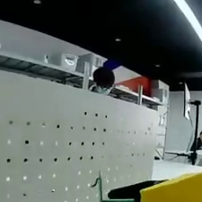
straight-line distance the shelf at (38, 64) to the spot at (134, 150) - 2.2 meters
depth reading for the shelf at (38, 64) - 2.4 meters
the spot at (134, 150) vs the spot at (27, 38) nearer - the spot at (134, 150)
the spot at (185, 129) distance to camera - 4.9 meters
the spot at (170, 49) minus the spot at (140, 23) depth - 0.8 meters
